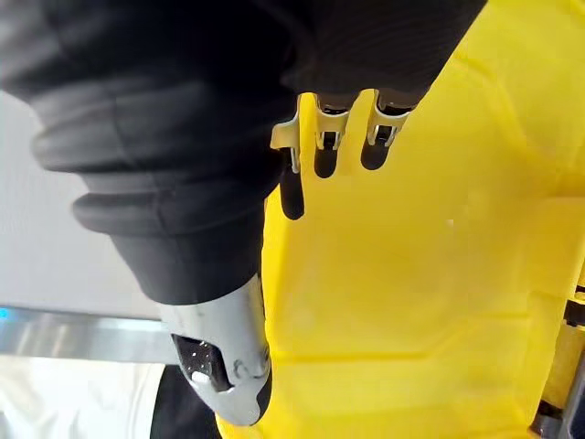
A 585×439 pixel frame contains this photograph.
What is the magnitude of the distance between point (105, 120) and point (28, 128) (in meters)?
0.175

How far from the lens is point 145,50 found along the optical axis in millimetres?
39

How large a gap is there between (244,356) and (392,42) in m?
0.082

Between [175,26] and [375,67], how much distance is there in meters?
0.051

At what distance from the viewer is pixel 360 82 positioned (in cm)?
7.5

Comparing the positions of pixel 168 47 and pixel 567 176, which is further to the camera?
pixel 567 176

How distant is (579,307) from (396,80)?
11.42 inches

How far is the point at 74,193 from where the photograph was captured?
0.173m

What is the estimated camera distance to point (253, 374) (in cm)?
7.4

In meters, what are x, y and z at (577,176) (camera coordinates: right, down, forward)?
(0.255, -0.046, 0.236)

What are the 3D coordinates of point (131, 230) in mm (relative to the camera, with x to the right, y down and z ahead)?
(-30, 0, 53)

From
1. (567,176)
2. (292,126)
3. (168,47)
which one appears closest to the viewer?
(168,47)

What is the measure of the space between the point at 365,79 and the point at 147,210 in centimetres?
6.3

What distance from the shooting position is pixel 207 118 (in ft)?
0.154

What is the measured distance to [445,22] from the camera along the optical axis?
59 mm

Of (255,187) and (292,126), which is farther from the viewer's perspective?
(292,126)

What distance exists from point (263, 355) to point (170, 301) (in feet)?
0.099

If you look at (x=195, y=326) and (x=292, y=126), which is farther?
(x=292, y=126)

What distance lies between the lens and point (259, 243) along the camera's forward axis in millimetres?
66

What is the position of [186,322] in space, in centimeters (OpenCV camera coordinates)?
(-2.2, 2.1, 6.3)

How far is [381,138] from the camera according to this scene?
0.462ft

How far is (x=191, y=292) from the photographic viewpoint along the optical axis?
6.1cm

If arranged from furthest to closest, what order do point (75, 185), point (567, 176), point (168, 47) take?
1. point (567, 176)
2. point (75, 185)
3. point (168, 47)
